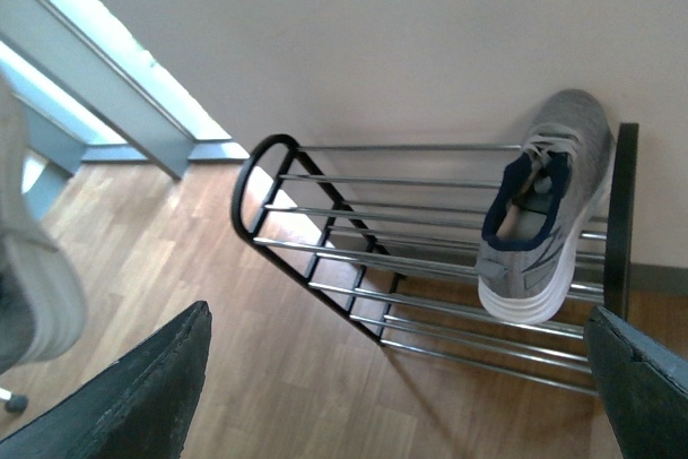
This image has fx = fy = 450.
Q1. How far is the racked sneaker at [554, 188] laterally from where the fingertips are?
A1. right 15 cm

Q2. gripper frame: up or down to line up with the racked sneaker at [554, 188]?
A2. down

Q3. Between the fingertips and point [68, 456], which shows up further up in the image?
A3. the fingertips

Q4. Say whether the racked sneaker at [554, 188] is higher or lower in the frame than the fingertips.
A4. higher

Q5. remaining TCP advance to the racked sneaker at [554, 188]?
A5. about 27 cm

